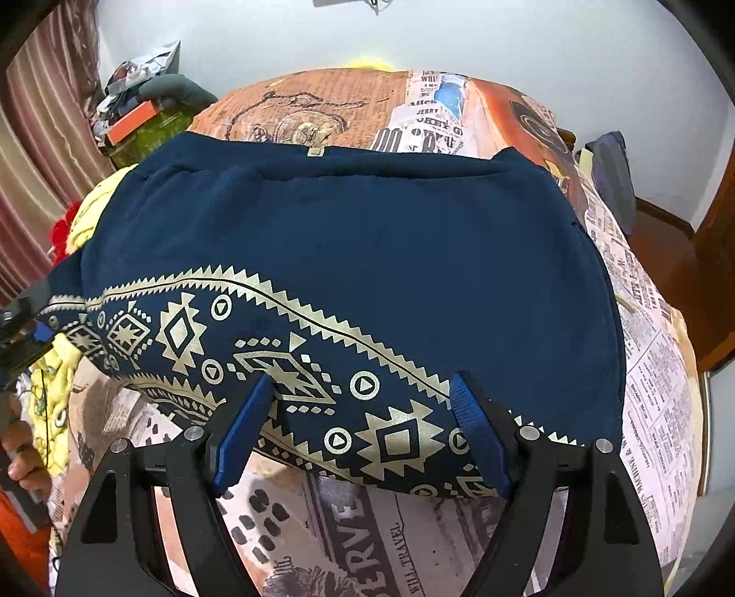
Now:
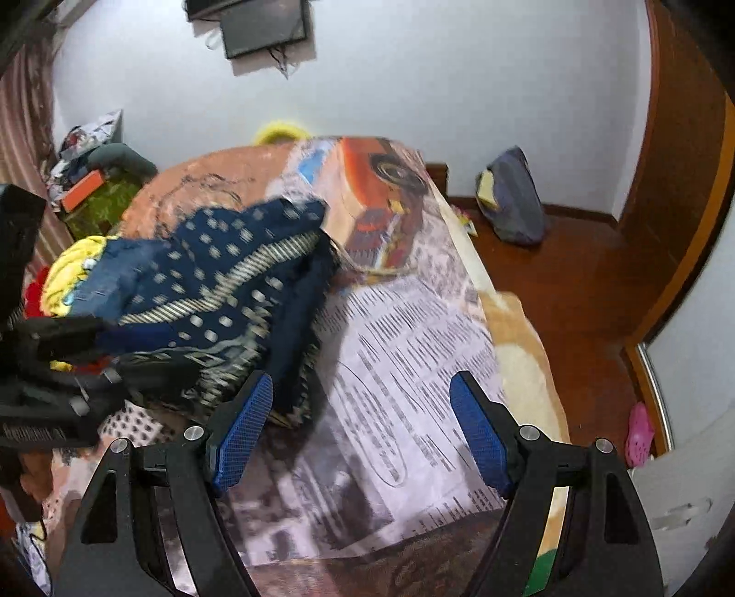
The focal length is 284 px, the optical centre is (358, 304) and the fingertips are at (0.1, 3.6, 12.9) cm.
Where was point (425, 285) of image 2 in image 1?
[620, 282]
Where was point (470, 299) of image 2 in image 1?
[665, 314]
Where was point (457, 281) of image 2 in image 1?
[646, 285]
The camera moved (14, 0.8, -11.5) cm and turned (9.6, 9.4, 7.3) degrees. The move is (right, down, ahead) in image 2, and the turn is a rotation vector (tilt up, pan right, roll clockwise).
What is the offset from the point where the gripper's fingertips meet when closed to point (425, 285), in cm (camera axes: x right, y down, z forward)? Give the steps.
In image 1: (620, 282)
Lens distortion: too large to triangulate
Estimated depth: about 34.2 cm
Right of the camera: about 8.3 cm
Down from the camera: about -2.3 cm
Offset = (right, down, depth) - fingertips = (8.3, -2.3, 34.2) - (0.1, 3.6, 12.9) = (8.2, -5.9, 21.3) cm
Between the fingers? no
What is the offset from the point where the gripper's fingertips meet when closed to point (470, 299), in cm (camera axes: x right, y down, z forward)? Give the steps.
In image 1: (665, 314)
Lens distortion: too large to triangulate
Estimated depth: about 30.9 cm
Right of the camera: about 12.9 cm
Down from the camera: about -0.5 cm
Offset = (right, down, depth) - fingertips = (12.9, -0.5, 30.9) - (0.1, 3.6, 12.9) = (12.8, -4.1, 18.0) cm
Between the fingers? no
